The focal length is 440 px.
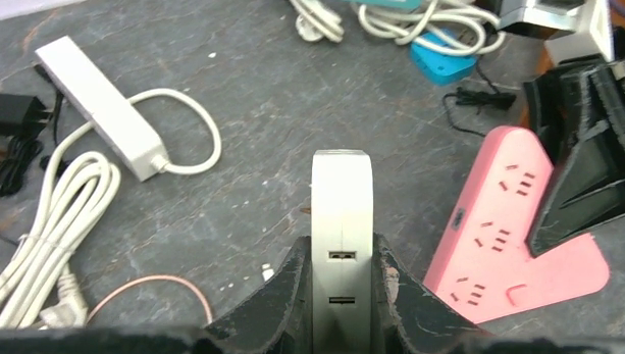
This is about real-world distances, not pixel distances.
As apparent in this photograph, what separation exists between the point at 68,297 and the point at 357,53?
0.366 meters

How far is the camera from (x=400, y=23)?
49.7cm

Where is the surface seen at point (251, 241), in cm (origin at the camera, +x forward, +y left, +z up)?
(38.8, 5.2, -5.6)

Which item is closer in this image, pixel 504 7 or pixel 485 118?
pixel 504 7

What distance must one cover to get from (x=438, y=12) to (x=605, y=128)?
0.259 m

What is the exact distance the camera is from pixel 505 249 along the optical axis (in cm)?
28.9

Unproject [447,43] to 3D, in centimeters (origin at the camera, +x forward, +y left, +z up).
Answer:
(48.1, -15.0, 14.8)

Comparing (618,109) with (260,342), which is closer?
(260,342)

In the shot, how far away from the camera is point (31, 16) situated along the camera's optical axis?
54.3cm

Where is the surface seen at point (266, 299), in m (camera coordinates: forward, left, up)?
(0.092, 0.009, -0.025)

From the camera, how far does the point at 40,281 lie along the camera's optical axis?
340 mm

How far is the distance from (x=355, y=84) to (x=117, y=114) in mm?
234

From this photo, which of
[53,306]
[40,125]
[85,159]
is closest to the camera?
[53,306]

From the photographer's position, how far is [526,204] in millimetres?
285

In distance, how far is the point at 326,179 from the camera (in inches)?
4.91

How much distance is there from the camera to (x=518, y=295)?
0.960ft

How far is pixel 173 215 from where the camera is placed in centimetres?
40.3

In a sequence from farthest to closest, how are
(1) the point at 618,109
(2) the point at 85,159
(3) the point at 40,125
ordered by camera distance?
(3) the point at 40,125 > (2) the point at 85,159 > (1) the point at 618,109

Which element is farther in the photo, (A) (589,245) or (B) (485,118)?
(B) (485,118)

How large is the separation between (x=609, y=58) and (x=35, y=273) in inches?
16.75

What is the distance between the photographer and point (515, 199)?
284 mm

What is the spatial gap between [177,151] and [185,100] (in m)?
0.060

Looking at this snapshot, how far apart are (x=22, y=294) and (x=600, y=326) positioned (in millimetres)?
445
